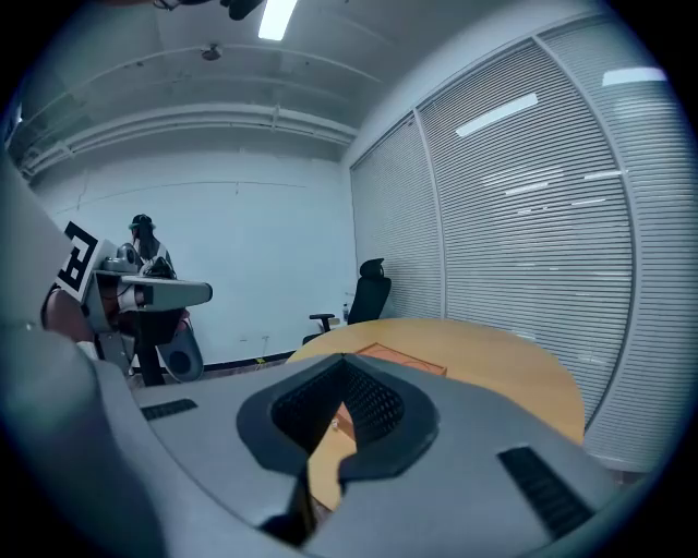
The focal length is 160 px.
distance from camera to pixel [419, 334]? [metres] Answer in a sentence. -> I'd estimate 0.74 m.
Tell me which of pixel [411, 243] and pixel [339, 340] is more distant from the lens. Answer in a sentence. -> My answer is pixel [411, 243].
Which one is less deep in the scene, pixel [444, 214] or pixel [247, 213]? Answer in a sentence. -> It's pixel [444, 214].
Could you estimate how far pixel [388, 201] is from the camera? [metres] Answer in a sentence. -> Its depth is about 1.47 m.
